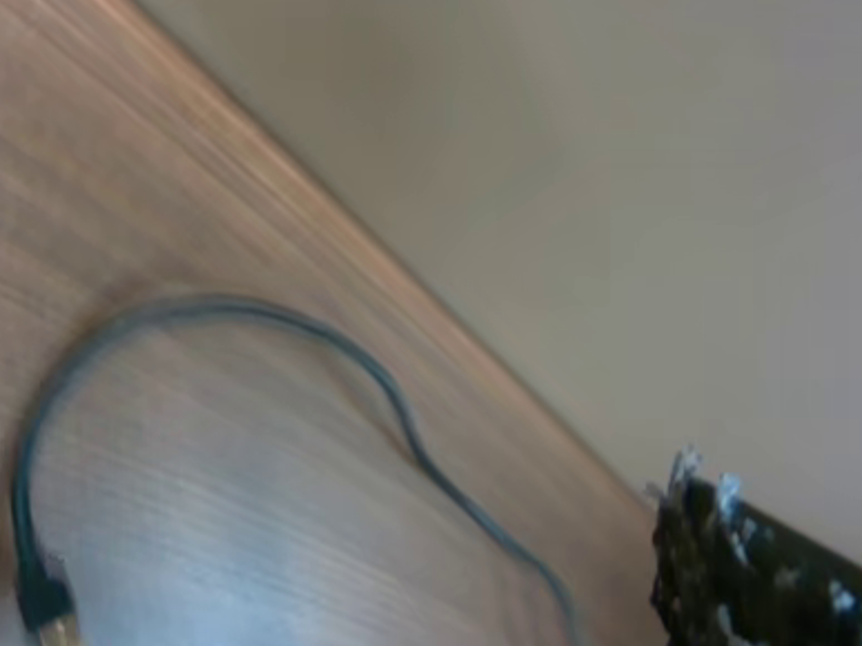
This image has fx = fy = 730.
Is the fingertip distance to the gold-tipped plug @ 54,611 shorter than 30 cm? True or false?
True.
